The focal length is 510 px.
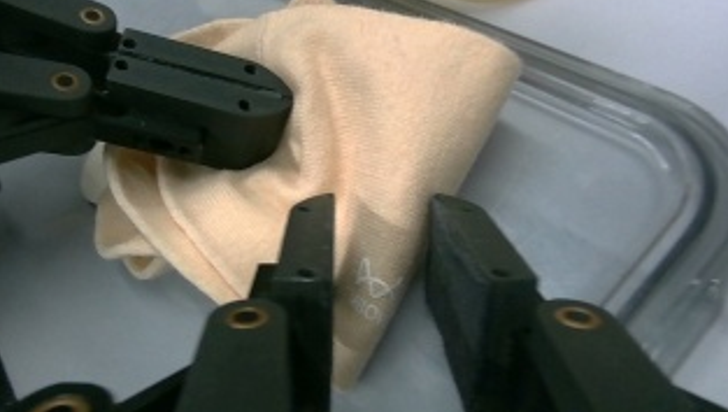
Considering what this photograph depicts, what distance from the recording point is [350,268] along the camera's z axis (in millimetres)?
92

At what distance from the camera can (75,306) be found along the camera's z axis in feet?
0.479

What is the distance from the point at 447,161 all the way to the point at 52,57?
0.092 metres

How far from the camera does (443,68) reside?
9.6 centimetres

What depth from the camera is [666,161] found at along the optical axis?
0.113 metres

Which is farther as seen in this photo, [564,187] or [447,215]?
[564,187]

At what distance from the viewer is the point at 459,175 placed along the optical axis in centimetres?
9.9

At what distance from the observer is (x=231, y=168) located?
0.349 ft

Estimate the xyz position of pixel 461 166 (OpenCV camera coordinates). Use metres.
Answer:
(0.019, -0.008, 0.098)

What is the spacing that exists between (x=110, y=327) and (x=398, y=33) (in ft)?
0.362

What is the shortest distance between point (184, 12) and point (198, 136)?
13.3 cm

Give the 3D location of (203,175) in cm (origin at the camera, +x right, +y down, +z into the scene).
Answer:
(-3.5, -0.7, 10.8)

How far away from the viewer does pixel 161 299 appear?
0.137 meters

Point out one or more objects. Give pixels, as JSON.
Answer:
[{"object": "clear tray", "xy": [708, 194]}]

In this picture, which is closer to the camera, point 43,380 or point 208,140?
point 208,140

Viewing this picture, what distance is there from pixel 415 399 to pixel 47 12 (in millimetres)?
113

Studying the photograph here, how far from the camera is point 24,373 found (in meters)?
0.139

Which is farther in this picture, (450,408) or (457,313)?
(450,408)
